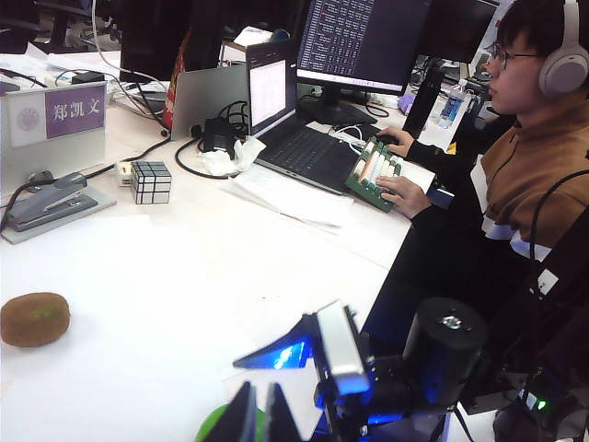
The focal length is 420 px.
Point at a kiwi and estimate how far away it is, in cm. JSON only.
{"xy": [35, 319], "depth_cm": 45.5}
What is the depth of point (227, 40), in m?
1.378
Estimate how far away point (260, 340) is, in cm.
57.2
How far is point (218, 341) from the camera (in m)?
0.551
